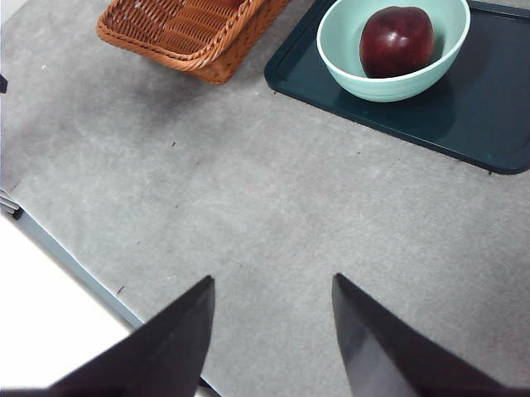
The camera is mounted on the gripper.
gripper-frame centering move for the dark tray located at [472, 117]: Right: 0.167m and up: 0.021m.
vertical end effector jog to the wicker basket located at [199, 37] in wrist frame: Up: 0.089m.
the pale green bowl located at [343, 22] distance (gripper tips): 0.306m.
